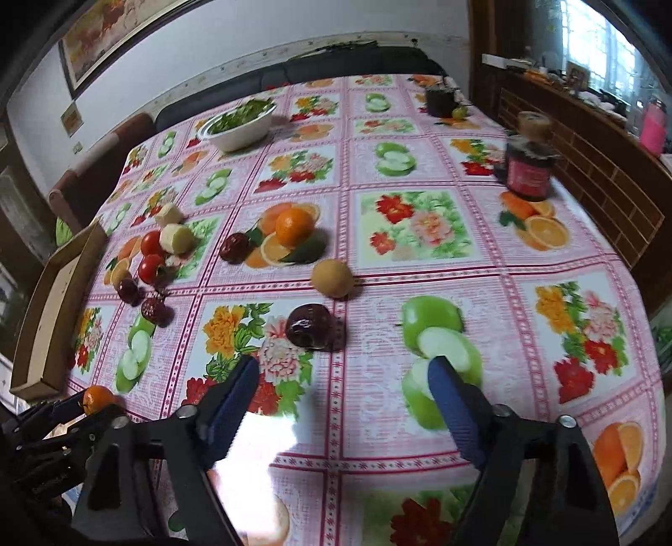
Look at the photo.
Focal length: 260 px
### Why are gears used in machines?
They transfer motion between parts and can change its speed, torque or direction.

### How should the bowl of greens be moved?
Keep it level and grip it firmly.

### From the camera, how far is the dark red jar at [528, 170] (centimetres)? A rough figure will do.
19 cm.

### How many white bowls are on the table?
Just one.

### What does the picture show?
A table with a fruit-and-flower patterned cloth holds scattered fruits and vegetables, a white bowl of greens, a jar and a shallow brown box, with dark gripper jaws in the foreground.

